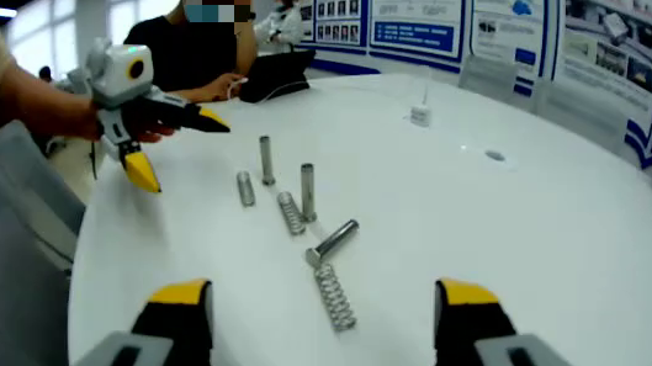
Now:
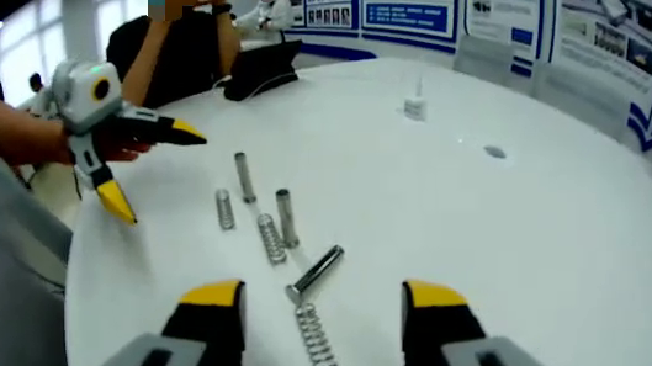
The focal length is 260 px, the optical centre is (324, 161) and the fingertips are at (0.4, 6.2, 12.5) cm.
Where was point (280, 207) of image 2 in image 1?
[303, 181]
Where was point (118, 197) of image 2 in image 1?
[145, 167]
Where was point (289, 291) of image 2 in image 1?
[309, 255]
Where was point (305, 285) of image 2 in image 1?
[325, 249]
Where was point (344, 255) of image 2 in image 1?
[359, 229]
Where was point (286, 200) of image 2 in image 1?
[310, 174]
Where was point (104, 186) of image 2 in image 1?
[131, 156]
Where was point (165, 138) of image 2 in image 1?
[190, 124]
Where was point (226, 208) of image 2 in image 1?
[247, 188]
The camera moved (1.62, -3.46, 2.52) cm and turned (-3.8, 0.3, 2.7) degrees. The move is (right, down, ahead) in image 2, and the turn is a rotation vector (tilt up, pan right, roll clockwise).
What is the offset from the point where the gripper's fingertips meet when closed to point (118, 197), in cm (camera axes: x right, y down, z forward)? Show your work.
In image 1: (145, 167)
Lens distortion: too large to triangulate
Estimated depth ≈ 17.3 cm
Right of the camera ≈ -18.0 cm
Down from the camera ≈ 3.2 cm
From the fingertips = (right, down, depth) - fingertips = (-18.0, 3.2, 17.3) - (0.4, 6.2, 12.5) = (-18.4, -3.0, 4.8) cm
If I closed now, would that point be between the fingertips? no
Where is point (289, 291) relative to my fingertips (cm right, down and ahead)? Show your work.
In image 1: (309, 255)
Lens distortion: too large to triangulate
Estimated depth ≈ 17.3 cm
Right of the camera ≈ -2.6 cm
Down from the camera ≈ 9.6 cm
From the fingertips = (right, down, depth) - fingertips = (-2.6, 9.6, 17.3) - (0.4, 6.2, 12.5) = (-3.0, 3.4, 4.8) cm
If I closed now, would that point be between the fingertips? no
